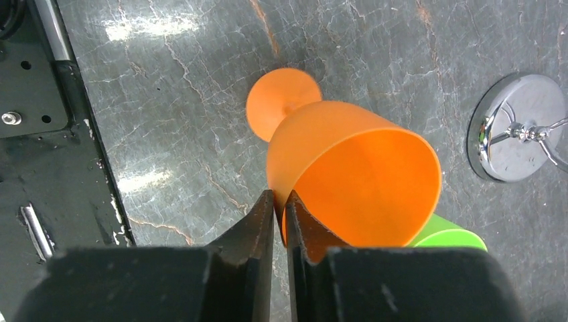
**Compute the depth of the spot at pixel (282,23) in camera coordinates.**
26.6 centimetres.

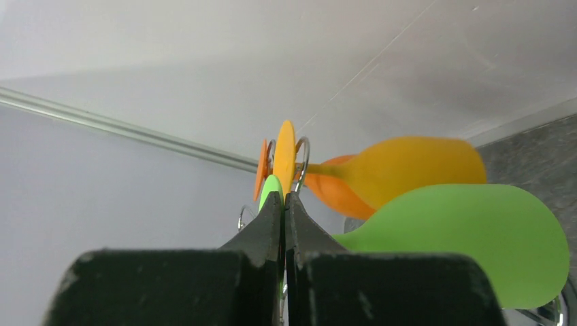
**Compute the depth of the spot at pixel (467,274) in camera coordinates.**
3.3 centimetres.

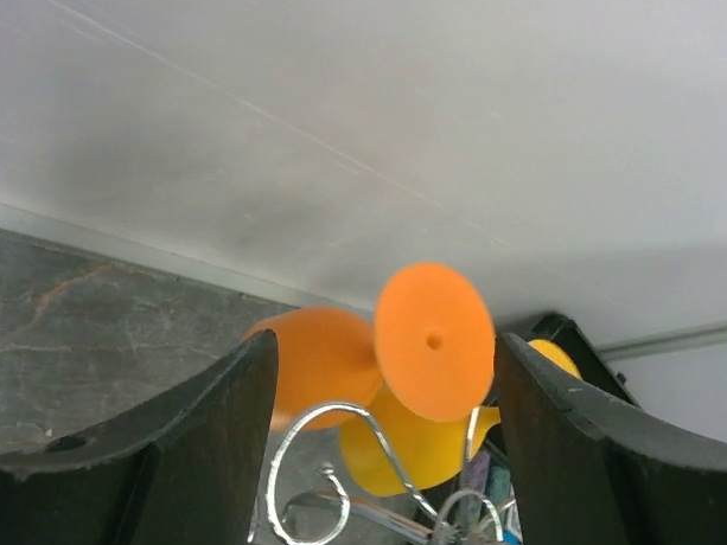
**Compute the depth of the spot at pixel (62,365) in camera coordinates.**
43.6 centimetres.

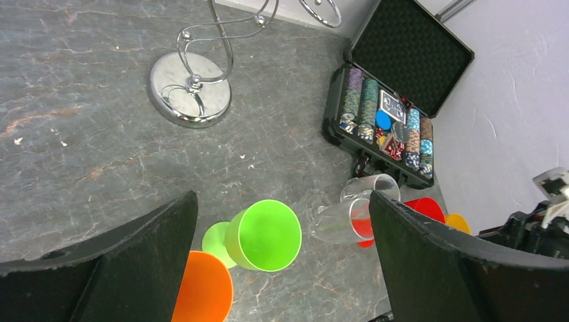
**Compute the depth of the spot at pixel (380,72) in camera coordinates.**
73.9 centimetres.

